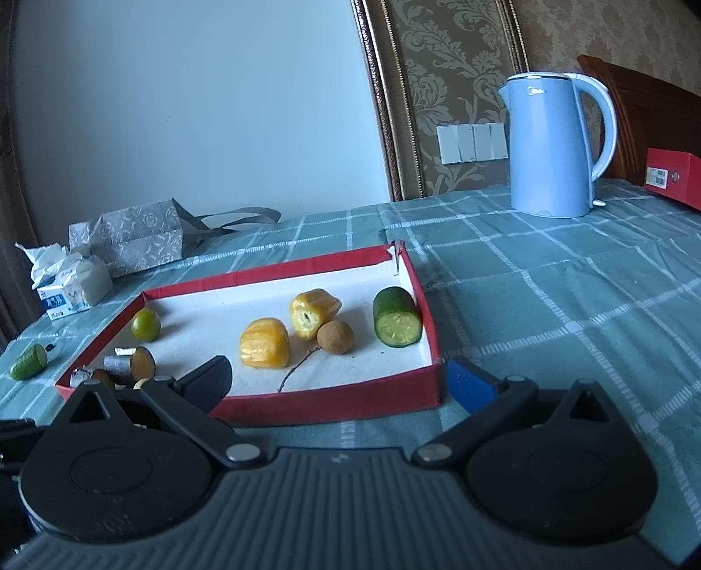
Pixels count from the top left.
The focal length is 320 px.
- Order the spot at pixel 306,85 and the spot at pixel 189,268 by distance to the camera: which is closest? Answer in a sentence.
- Of the spot at pixel 306,85 and the spot at pixel 189,268, the one in front from the camera's view is the spot at pixel 189,268.
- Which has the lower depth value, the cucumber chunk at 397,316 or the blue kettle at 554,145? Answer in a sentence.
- From the camera's viewpoint, the closer of the cucumber chunk at 397,316 and the blue kettle at 554,145 is the cucumber chunk.
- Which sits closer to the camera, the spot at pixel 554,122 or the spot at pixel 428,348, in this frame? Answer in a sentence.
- For the spot at pixel 554,122 versus the spot at pixel 428,348, closer to the camera is the spot at pixel 428,348.
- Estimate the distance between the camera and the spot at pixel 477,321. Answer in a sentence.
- The image puts the spot at pixel 477,321 at a depth of 9.7 inches.
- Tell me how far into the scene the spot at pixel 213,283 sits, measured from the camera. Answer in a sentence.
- The depth of the spot at pixel 213,283 is 14.0 inches.
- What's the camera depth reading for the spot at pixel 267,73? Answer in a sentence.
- Seen from the camera, the spot at pixel 267,73 lies at a depth of 26.3 inches.
